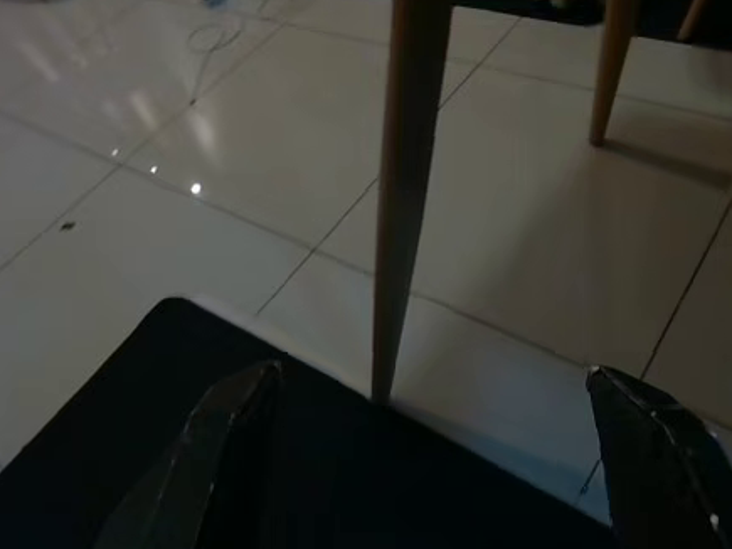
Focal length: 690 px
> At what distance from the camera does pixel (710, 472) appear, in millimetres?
Roughly 79 millimetres.
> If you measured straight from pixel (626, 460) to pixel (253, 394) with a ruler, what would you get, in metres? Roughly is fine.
Roughly 0.05 metres.
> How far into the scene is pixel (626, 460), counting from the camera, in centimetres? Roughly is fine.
Roughly 9 centimetres.
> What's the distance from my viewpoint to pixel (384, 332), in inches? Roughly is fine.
Roughly 23 inches.
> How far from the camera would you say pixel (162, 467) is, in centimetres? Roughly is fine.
Roughly 8 centimetres.
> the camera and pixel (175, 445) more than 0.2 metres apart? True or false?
False.
